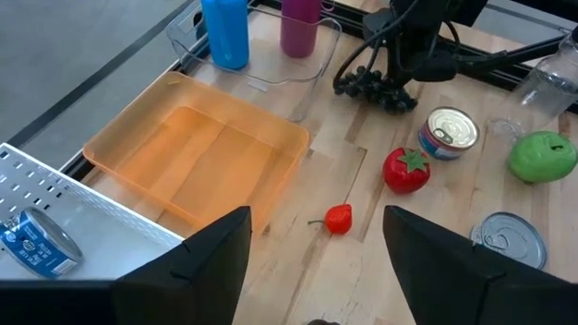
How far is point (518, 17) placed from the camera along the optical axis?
7.339 ft

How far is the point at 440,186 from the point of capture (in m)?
0.469

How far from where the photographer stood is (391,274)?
39.2 cm

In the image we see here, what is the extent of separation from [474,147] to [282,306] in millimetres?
417

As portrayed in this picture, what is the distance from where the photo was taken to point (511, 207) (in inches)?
17.95

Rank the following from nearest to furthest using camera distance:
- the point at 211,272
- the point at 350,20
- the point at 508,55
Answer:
the point at 211,272 → the point at 508,55 → the point at 350,20

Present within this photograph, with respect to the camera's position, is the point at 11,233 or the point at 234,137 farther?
the point at 234,137

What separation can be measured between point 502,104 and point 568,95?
11.9 centimetres

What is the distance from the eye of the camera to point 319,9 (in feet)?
1.763

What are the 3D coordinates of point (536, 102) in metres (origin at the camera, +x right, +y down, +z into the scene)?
(0.389, -0.095, 0.460)

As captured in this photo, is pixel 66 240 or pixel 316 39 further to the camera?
pixel 316 39

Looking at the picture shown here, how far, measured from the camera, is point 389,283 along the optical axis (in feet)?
1.262

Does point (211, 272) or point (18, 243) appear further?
point (18, 243)

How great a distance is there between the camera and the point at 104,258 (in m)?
0.374

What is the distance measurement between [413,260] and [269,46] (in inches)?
23.88

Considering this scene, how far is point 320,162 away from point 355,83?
0.520 ft

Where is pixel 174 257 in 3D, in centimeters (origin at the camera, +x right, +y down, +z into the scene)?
(-2.6, 2.1, 6.7)

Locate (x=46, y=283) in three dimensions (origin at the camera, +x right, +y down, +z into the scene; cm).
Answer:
(-2.8, 1.4, 3.5)

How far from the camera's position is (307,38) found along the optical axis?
572 millimetres

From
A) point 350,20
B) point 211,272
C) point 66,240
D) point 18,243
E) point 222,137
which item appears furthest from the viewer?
point 350,20

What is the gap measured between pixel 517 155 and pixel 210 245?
0.549 m

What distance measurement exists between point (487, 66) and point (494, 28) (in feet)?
6.800

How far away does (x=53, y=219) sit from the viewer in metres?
0.393
